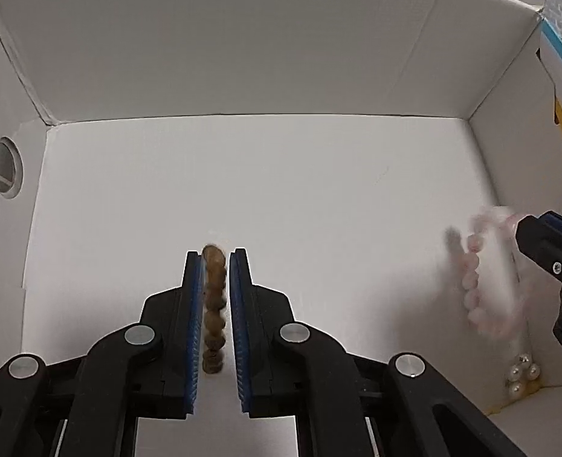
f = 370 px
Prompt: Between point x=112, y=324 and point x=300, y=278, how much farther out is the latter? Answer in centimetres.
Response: 2.8 centimetres

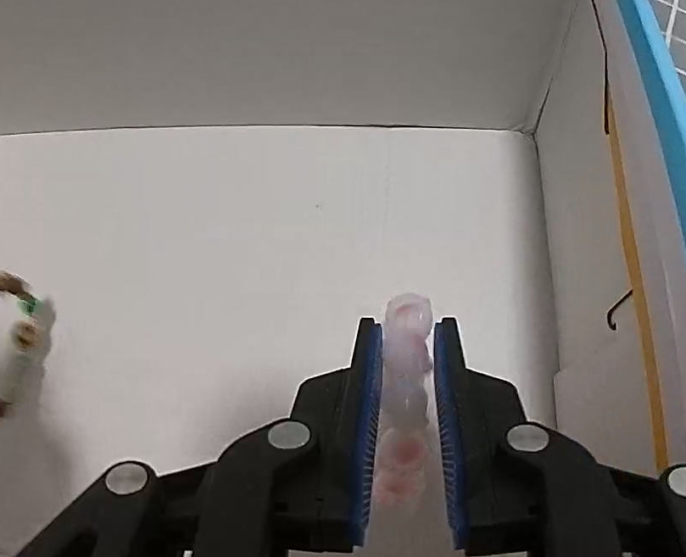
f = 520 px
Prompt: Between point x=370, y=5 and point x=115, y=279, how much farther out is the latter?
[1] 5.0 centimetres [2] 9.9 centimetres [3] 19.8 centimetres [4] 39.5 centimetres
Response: [1] 5.0 centimetres

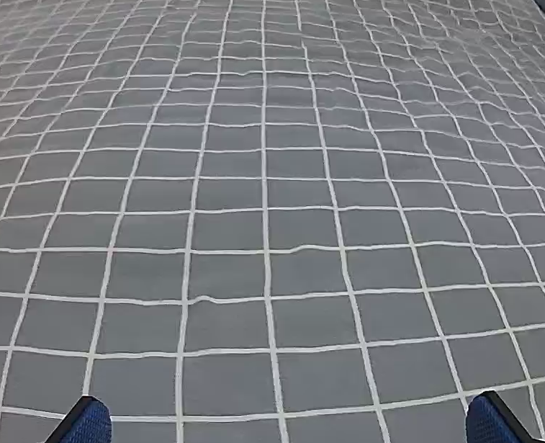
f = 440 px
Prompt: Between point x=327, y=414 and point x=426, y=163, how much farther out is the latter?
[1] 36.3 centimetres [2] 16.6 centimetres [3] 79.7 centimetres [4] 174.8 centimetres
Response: [2] 16.6 centimetres

